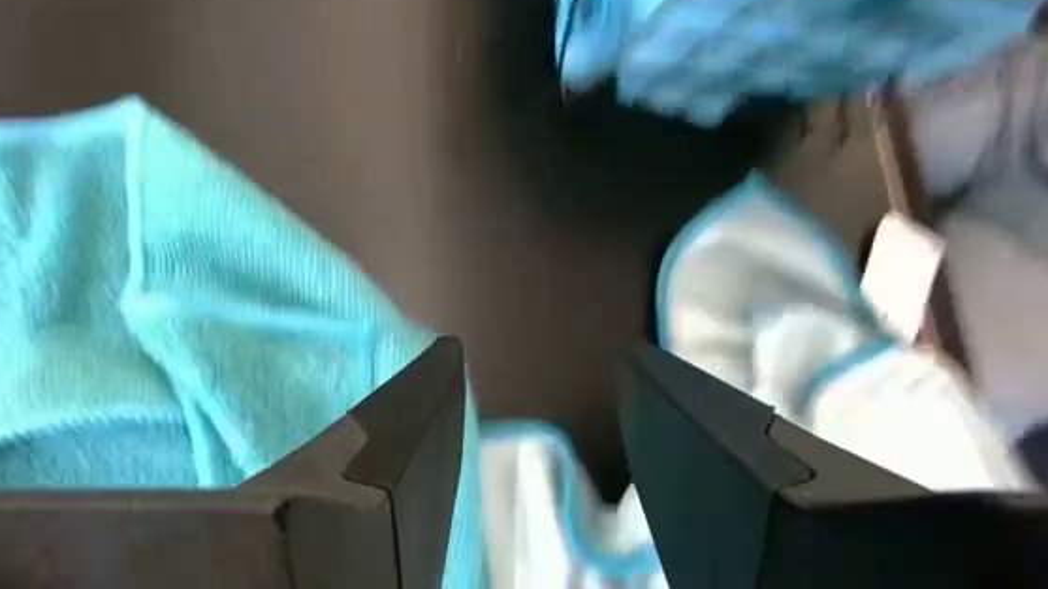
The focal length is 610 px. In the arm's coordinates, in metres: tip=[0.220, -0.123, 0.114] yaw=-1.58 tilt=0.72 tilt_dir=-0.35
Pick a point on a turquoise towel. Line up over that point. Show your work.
Turquoise towel: at (136, 334)
Spot straight below the gripper: (423, 409)
Offset right in the image ≈ -0.093 m
Offset up in the image ≈ 0.019 m
Image right, in the arm's axes = (cos(yaw), sin(yaw)) = (cos(-1.58), sin(-1.58)) = (-0.009, -1.000)
Image up, in the arm's axes = (-sin(yaw), cos(yaw)) = (1.000, -0.009)
Move = offset right × image right + offset up × image up = -0.093 × (-0.009, -1.000) + 0.019 × (1.000, -0.009) = (0.020, 0.093) m
Target = tip + move = (0.220, -0.123) + (0.020, 0.093) = (0.240, -0.030) m
Length of the move = √(0.020² + 0.093²) = 0.095 m
Lined up before moving (within 0.02 m)? 0.095 ≥ 0.02, so no
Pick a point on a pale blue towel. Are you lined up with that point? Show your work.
Pale blue towel: at (764, 32)
Spot straight below the gripper: (423, 409)
Offset right in the image ≈ 0.097 m
Offset up in the image ≈ 0.120 m
Image right, in the arm's axes = (cos(yaw), sin(yaw)) = (cos(-1.58), sin(-1.58)) = (-0.009, -1.000)
Image up, in the arm's axes = (-sin(yaw), cos(yaw)) = (1.000, -0.009)
Move = offset right × image right + offset up × image up = 0.097 × (-0.009, -1.000) + 0.120 × (1.000, -0.009) = (0.119, -0.098) m
Target = tip + move = (0.220, -0.123) + (0.119, -0.098) = (0.339, -0.221) m
Length of the move = √(0.119² + (-0.098)²) = 0.154 m
Lined up (within 0.02 m)? 0.154 ≥ 0.02, so no
